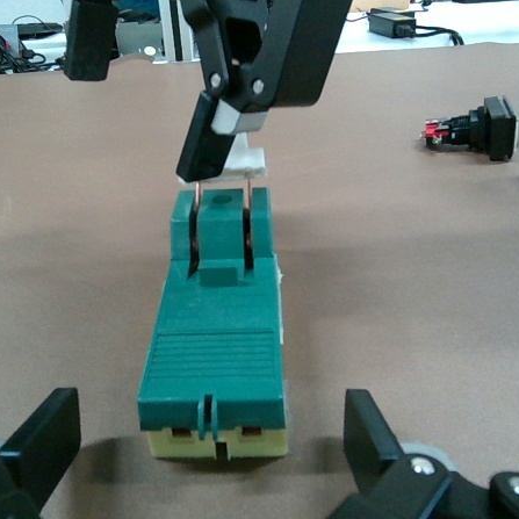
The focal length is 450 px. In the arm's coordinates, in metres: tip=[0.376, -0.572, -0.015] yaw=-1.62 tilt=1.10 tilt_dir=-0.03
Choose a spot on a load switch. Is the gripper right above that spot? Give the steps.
Load switch: pixel (213, 328)
Where the gripper would land: (211, 415)
Error right in the picture ≈ 0.004 m
Error up in the picture ≈ 0.005 m
Picture right, in the arm's axes = (cos(yaw), sin(yaw)) = (cos(-1.62), sin(-1.62)) = (-0.049, -0.999)
Picture up, in the arm's axes = (-sin(yaw), cos(yaw)) = (0.999, -0.049)
Move = error right * picture right + error up * picture up = 0.004 * (-0.049, -0.999) + 0.005 * (0.999, -0.049) = (0.005, -0.004) m
Goal = tip + move = (0.376, -0.572) + (0.005, -0.004) = (0.381, -0.576) m
Distance to move = sqrt(0.005^2 + (-0.004)^2) = 0.006 m
Lined up (within 0.02 m)? 0.006 < 0.02, so yes
